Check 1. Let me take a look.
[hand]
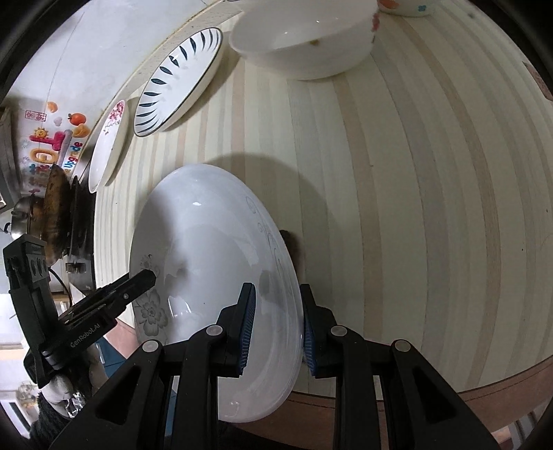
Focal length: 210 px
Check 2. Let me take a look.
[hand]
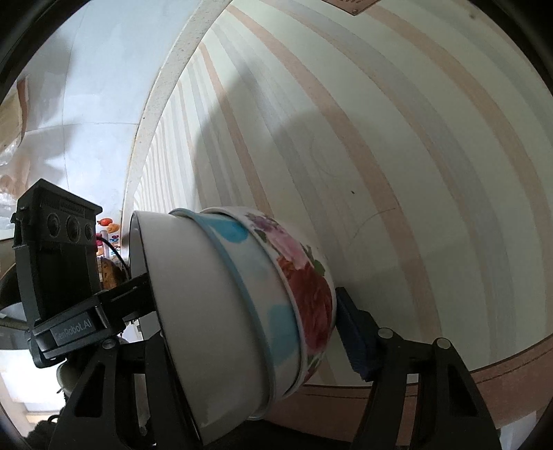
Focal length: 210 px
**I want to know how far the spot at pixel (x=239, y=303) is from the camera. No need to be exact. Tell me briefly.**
Roughly 68 mm from the viewpoint.

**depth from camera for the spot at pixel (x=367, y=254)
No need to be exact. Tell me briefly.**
Maybe 103 mm.

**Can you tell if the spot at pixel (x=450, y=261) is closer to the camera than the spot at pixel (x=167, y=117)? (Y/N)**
Y

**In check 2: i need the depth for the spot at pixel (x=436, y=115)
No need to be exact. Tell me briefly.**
The camera is 66 mm from the spot at pixel (x=436, y=115).

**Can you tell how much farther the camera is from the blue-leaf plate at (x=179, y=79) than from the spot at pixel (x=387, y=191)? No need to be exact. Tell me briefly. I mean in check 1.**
The blue-leaf plate at (x=179, y=79) sits 114 mm further back.

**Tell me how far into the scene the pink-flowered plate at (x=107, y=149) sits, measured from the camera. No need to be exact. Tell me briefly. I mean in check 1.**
Roughly 363 mm.

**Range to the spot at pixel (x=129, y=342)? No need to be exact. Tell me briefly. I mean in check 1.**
About 275 mm.

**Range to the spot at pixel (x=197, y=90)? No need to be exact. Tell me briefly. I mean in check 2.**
About 219 mm from the camera.

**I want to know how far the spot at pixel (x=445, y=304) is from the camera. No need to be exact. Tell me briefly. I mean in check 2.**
The depth is 73 mm.

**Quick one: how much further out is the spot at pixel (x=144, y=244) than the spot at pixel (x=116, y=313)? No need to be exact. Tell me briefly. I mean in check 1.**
66 mm.

